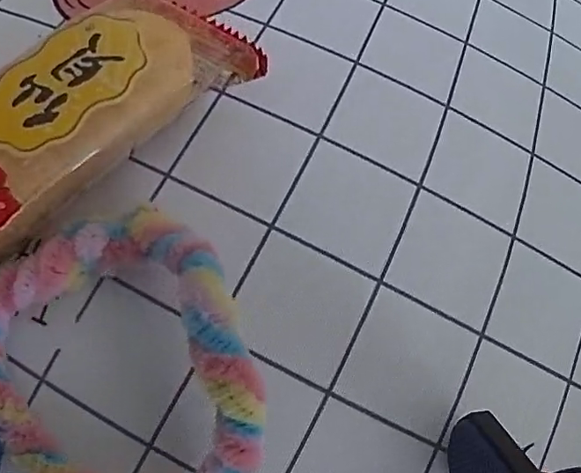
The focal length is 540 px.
The distance from the camera to the surface at x=442, y=314 is 4.7 in.
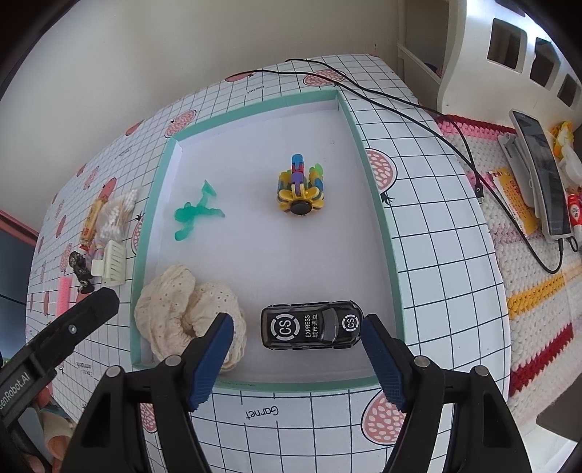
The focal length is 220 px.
The distance from the camera to the surface at x=401, y=239 is 7.0 in.
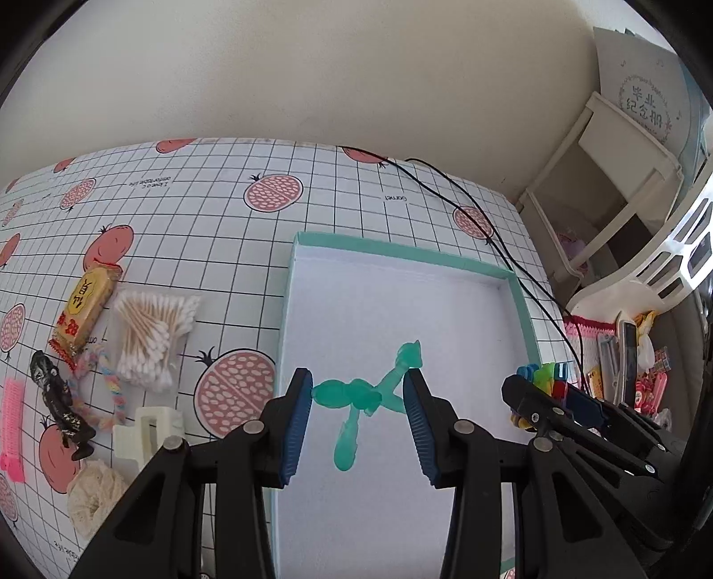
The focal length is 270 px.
The distance from the camera to the surface at x=464, y=466 is 2.3 in.
